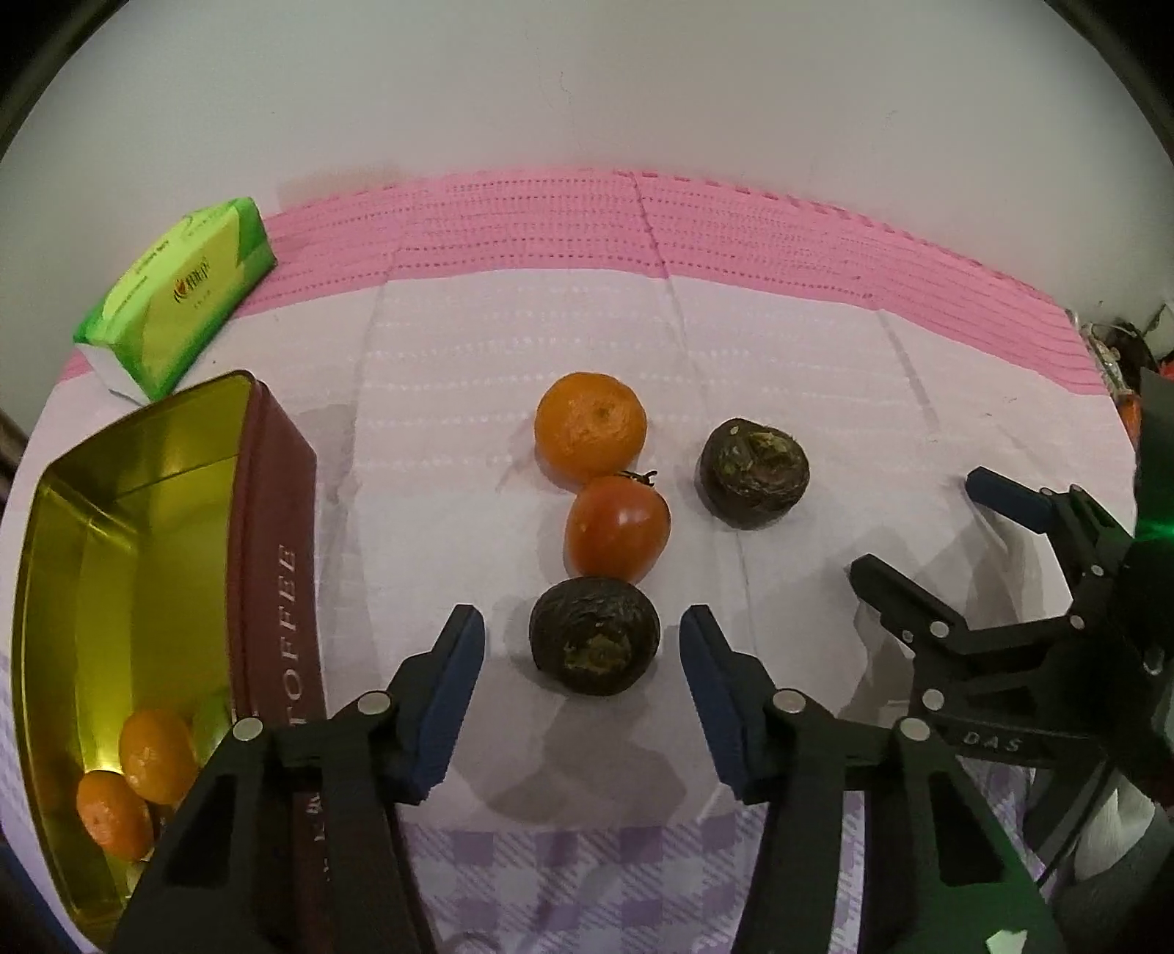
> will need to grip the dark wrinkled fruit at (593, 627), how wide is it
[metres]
0.04 m
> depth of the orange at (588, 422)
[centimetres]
14 cm
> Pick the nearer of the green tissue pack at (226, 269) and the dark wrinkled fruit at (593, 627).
the dark wrinkled fruit
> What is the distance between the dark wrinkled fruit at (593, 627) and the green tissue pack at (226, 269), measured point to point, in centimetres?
29 cm
